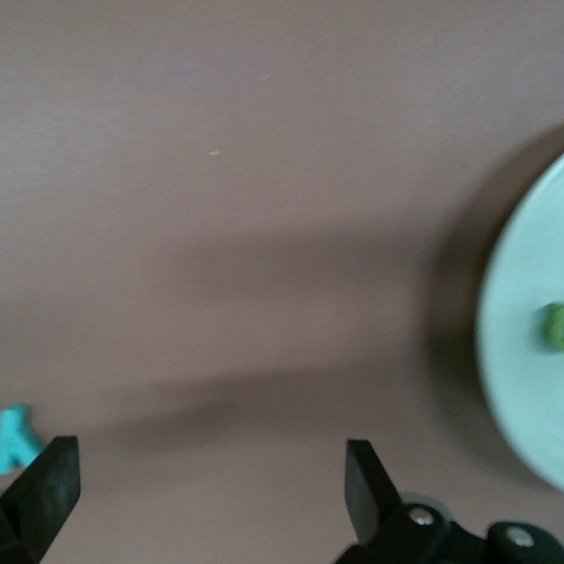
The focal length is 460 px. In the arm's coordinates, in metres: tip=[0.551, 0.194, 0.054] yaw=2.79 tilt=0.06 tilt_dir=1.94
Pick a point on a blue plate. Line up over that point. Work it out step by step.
Blue plate: at (555, 404)
Going straight down, the gripper lands at: (218, 385)
Offset right in the image: about 0.171 m
Offset up in the image: about -0.015 m
Image right, in the arm's axes = (cos(yaw), sin(yaw)) = (cos(2.79), sin(2.79)) = (-0.939, 0.344)
Image up, in the arm's axes = (-sin(yaw), cos(yaw)) = (-0.344, -0.939)
Move = offset right * image right + offset up * image up = 0.171 * (-0.939, 0.344) + (-0.015) * (-0.344, -0.939) = (-0.155, 0.073) m
Target = tip + move = (0.551, 0.194) + (-0.155, 0.073) = (0.396, 0.267) m
Length of the move = sqrt((-0.155)^2 + 0.073^2) = 0.171 m
Lined up before the move (within 0.02 m)? 0.171 >= 0.02, so no
